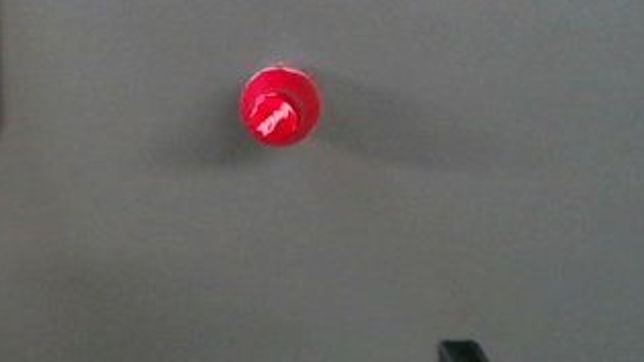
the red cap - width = 5 cm
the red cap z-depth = 49 cm
